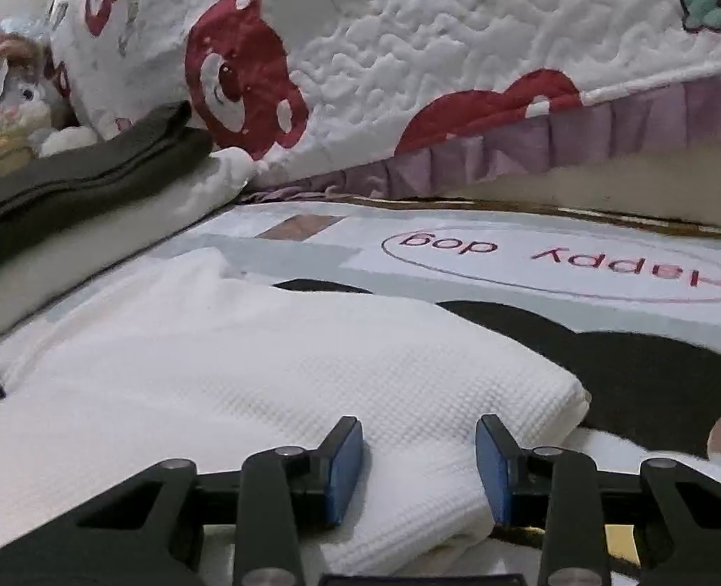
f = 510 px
The depth of the spot at pixel (288, 536) is 66 millimetres.
Given the spot at pixel (19, 171) and the spot at pixel (555, 198), the farther one from the lens is the spot at pixel (19, 171).
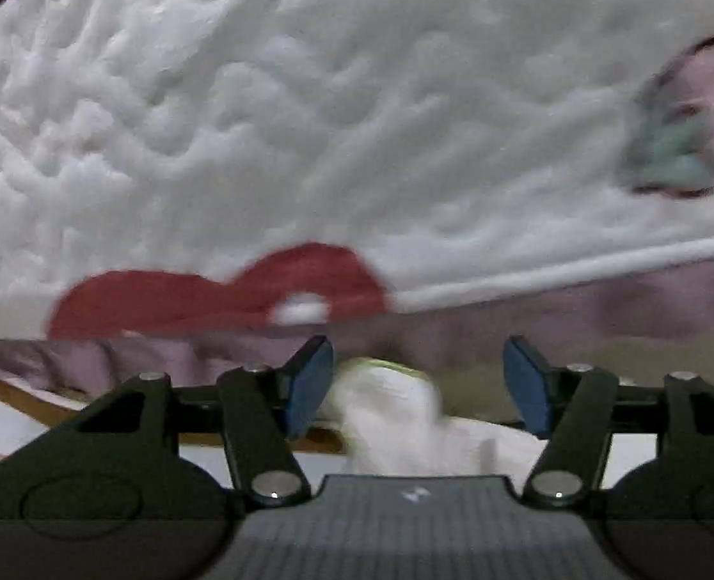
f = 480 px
The depth of the spot at pixel (440, 291) is 195 millimetres.
Given the spot at pixel (530, 65) and the spot at pixel (232, 329), the farther one from the lens is the spot at pixel (232, 329).
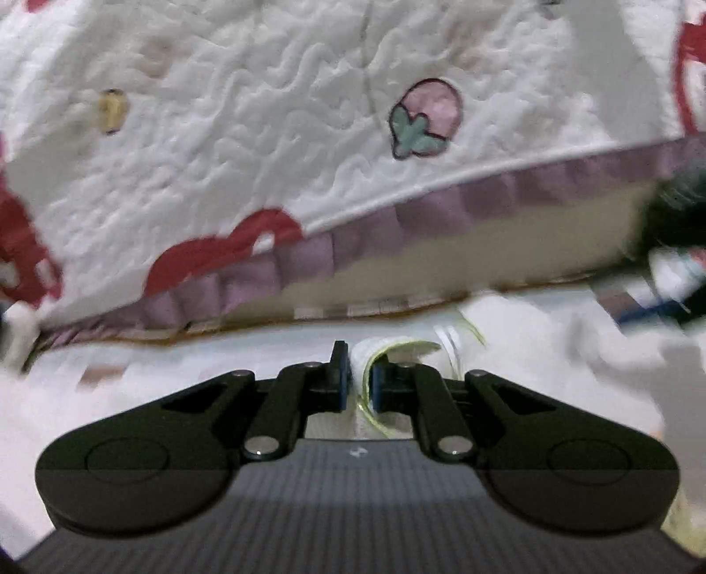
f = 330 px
The depth of the spot at pixel (152, 109) is 229 millimetres.
